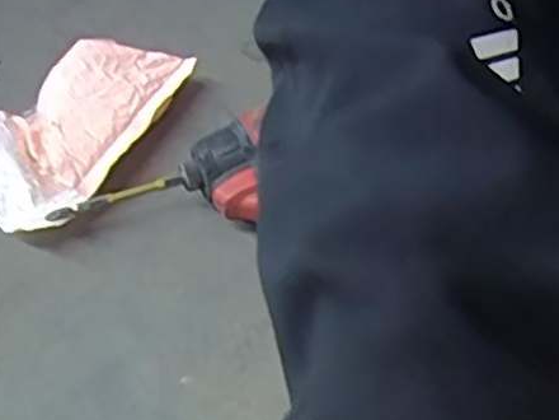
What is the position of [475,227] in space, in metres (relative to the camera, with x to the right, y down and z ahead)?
(0.038, 0.003, 0.154)

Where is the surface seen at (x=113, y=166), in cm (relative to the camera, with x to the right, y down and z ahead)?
(-11.1, -2.9, 54.0)

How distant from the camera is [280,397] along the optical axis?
0.43 meters

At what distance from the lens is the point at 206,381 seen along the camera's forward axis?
43.8 centimetres

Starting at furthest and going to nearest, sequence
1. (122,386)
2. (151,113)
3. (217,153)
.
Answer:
(151,113)
(217,153)
(122,386)

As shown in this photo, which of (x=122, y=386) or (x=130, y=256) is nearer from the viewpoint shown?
(x=122, y=386)

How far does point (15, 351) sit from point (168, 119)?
0.702ft

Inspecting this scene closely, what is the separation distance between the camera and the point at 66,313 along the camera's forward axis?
18.97 inches

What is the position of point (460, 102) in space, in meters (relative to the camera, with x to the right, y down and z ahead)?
(0.039, -0.023, 0.173)

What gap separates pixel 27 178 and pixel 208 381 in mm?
204

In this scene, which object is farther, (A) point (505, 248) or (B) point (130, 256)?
(B) point (130, 256)

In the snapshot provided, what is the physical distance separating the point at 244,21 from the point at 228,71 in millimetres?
88

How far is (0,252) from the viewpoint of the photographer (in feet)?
1.67

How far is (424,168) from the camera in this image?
16.4 centimetres

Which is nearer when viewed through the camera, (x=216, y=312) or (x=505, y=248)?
(x=505, y=248)

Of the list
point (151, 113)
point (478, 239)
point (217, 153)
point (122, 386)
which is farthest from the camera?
point (151, 113)

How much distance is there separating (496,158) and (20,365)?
0.36m

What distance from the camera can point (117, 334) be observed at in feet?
1.53

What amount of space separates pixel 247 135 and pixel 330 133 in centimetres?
31.2

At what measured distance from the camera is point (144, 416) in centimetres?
42.4

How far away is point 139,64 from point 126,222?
0.450 feet

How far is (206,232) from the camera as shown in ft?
1.74

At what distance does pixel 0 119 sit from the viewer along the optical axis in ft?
1.92
